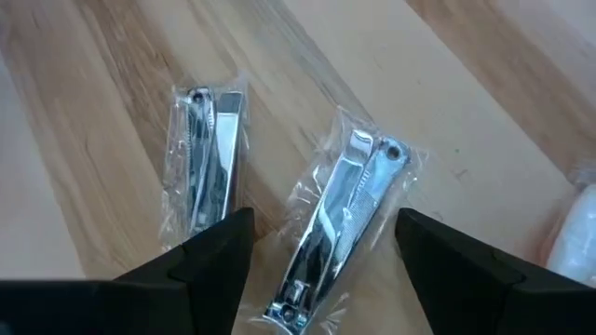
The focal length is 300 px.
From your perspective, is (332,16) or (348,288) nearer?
(348,288)

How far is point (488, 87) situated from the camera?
0.110 m

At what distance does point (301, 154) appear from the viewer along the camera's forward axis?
0.372 ft

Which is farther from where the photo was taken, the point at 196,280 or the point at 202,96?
the point at 202,96

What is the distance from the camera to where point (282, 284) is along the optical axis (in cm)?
10.3

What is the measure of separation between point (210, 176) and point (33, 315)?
0.262 ft

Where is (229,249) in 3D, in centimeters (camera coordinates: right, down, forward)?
(-1.8, 2.1, 7.9)

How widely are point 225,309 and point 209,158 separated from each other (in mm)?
58

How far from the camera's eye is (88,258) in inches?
4.55

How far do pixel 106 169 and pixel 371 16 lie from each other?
0.124 meters

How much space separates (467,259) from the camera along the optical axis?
0.226 feet

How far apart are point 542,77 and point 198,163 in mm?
130

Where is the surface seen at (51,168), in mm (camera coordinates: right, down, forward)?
(-103, 0, 126)

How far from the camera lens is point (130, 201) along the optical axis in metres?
0.118

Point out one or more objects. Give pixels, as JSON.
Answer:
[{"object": "clear wrapper", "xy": [340, 219]}]

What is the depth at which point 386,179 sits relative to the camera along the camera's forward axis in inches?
4.21

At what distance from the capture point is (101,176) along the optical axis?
0.122 m

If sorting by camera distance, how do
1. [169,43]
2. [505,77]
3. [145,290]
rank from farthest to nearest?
[169,43]
[505,77]
[145,290]
